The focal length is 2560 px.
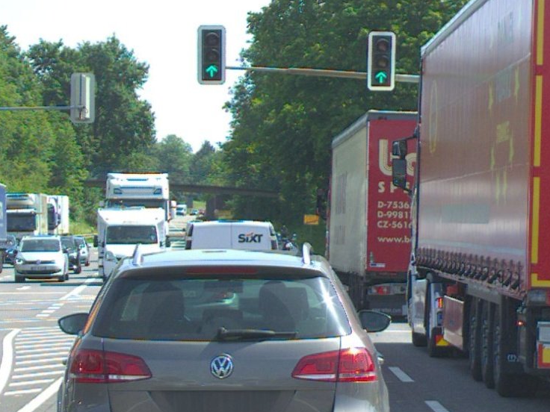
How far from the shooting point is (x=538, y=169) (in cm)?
2203

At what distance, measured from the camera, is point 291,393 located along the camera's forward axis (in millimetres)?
12418

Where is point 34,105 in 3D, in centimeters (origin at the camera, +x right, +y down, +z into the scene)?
(-653, -272, 6965)

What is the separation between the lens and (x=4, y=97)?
230 feet

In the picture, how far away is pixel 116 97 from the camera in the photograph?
69626 mm

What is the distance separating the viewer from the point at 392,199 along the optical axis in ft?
158

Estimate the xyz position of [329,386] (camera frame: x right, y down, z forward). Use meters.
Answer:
(0.27, 0.88, 12.52)

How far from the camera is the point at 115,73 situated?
69.6m

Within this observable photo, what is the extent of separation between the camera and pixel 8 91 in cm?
7022

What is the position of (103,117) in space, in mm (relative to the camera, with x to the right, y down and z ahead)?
(-4640, -2389, 69467)

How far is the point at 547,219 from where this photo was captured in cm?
2128

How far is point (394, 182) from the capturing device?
48008mm

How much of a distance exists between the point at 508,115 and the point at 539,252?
361 centimetres

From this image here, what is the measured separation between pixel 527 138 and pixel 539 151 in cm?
224
